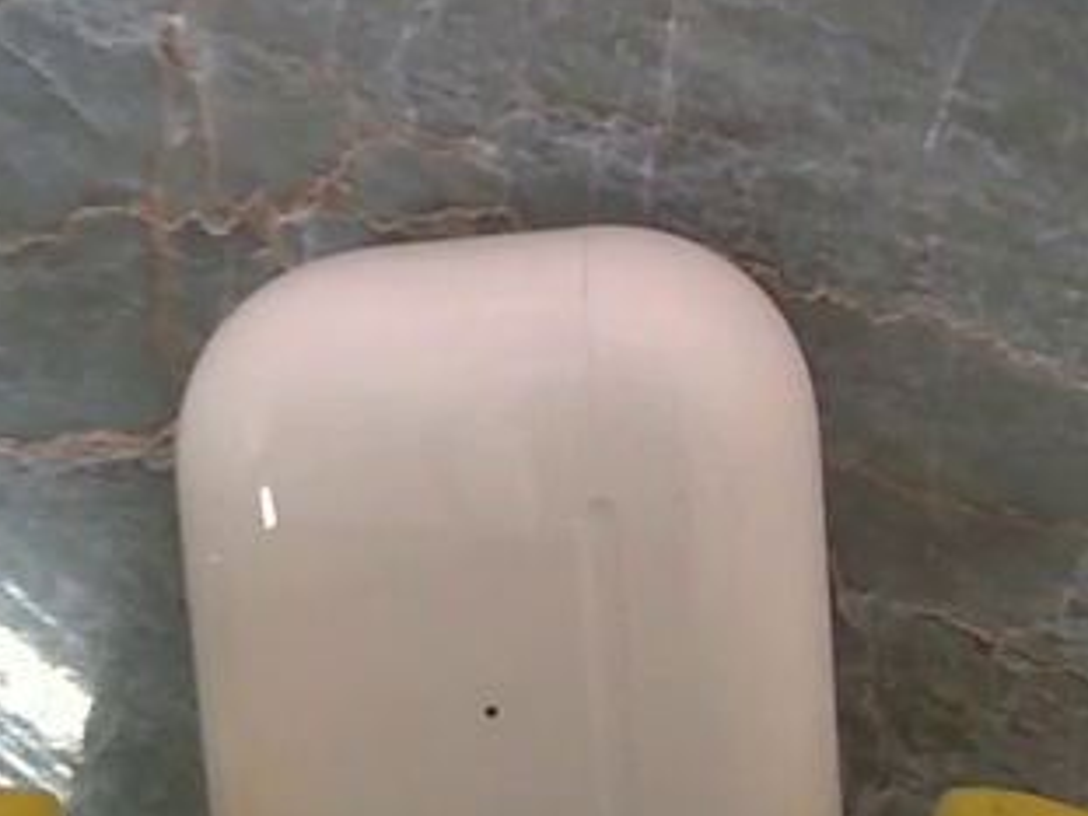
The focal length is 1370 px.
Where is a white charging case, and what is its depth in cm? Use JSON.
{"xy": [502, 520], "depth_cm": 8.8}
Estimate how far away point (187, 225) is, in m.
0.108
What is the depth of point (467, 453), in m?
0.088
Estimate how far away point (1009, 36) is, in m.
0.101
